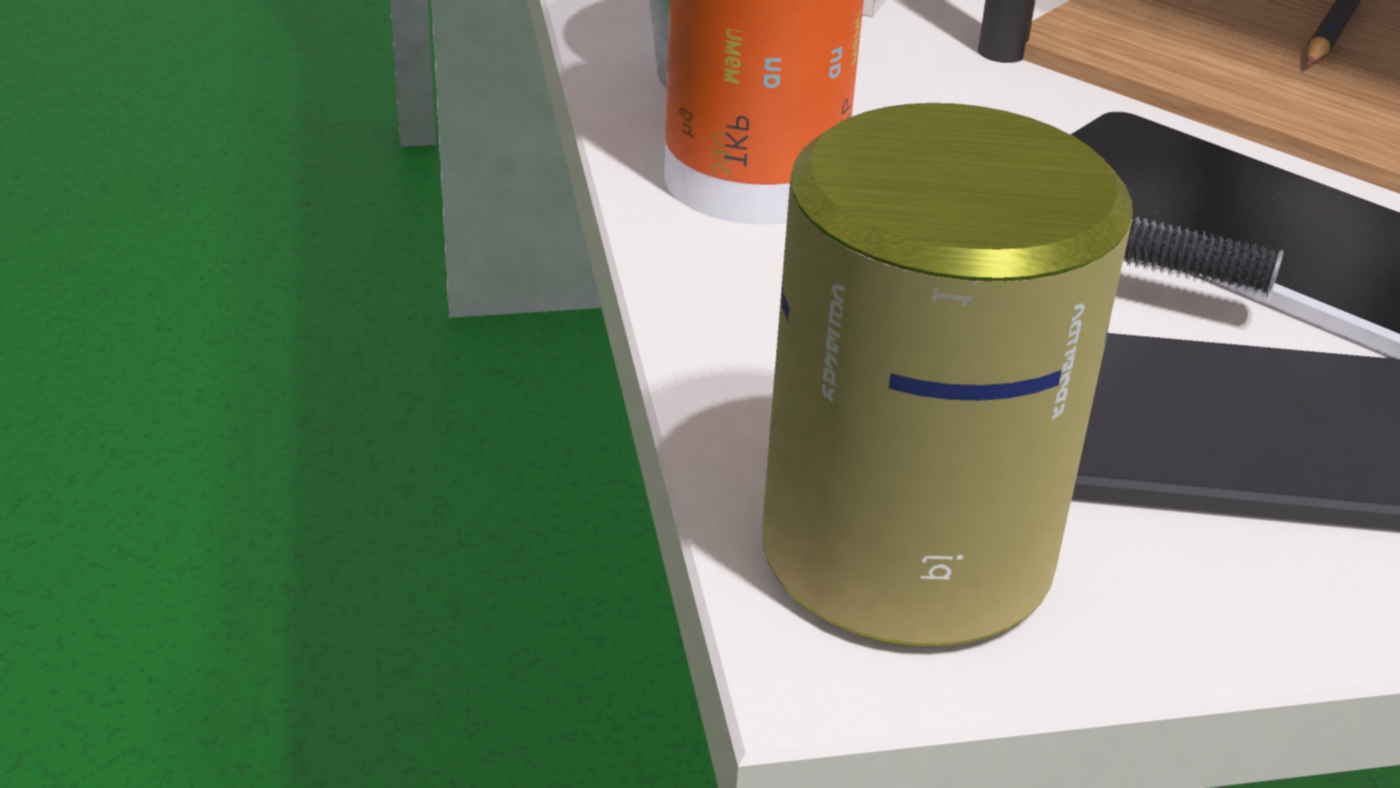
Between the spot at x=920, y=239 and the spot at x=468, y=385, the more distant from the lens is the spot at x=468, y=385.
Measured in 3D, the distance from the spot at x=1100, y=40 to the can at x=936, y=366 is 36.9 centimeters.
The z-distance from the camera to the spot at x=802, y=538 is 40.0 centimeters.
